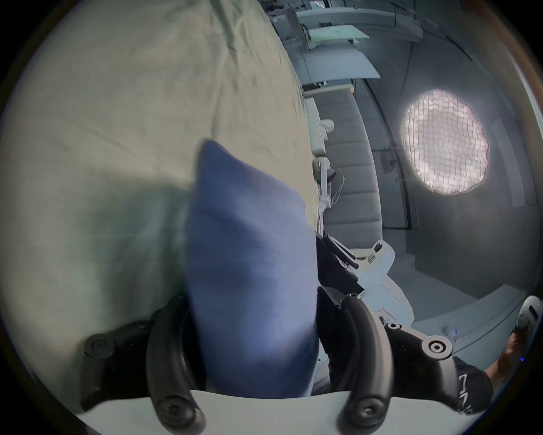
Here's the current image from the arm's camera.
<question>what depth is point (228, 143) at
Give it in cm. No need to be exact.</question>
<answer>12</answer>
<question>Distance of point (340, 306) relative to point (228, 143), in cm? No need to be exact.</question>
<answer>14</answer>
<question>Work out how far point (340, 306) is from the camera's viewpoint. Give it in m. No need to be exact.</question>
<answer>0.07</answer>
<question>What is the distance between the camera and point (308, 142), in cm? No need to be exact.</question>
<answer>64</answer>
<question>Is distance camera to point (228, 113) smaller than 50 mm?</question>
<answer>no</answer>
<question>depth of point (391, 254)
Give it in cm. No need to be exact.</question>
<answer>17</answer>
